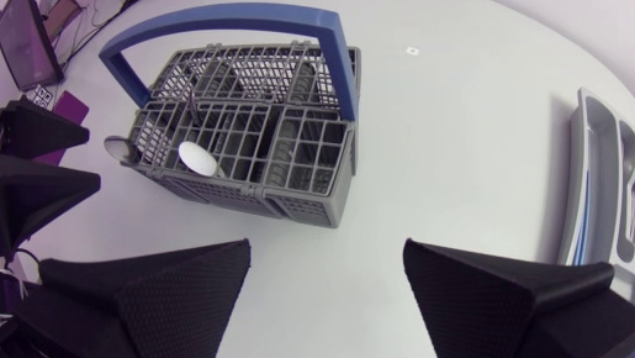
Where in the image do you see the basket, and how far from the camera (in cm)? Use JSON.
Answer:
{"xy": [244, 133], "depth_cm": 21.7}

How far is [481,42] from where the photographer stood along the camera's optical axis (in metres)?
0.375

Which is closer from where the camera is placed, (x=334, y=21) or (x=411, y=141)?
(x=334, y=21)

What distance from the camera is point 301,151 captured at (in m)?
0.211

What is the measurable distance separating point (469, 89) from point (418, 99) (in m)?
0.084

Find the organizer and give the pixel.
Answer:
(619, 201)

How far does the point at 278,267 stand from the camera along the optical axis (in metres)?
0.294

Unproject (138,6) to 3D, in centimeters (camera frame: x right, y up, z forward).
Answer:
(-55.2, 51.7, 60.4)

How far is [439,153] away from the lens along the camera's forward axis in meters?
0.316

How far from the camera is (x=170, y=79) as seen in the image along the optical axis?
264 mm

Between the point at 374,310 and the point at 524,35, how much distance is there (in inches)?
21.43

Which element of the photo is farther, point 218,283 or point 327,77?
point 327,77

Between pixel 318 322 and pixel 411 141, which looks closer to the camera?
pixel 318 322

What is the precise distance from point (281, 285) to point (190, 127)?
185mm

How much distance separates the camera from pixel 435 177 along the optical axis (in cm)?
30.6

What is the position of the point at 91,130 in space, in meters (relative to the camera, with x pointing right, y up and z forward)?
(-0.462, 0.096, 0.429)

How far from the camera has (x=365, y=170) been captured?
32.1 centimetres

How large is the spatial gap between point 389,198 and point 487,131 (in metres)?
0.167

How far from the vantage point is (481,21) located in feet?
1.296
